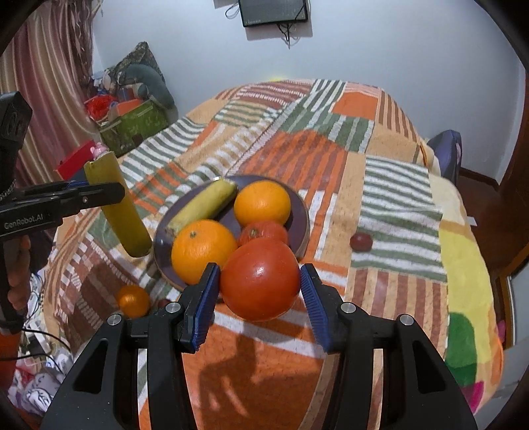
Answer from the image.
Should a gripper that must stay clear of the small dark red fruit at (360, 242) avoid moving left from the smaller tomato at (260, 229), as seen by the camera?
no
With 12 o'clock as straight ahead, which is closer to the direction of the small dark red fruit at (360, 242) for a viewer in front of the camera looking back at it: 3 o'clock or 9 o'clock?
9 o'clock
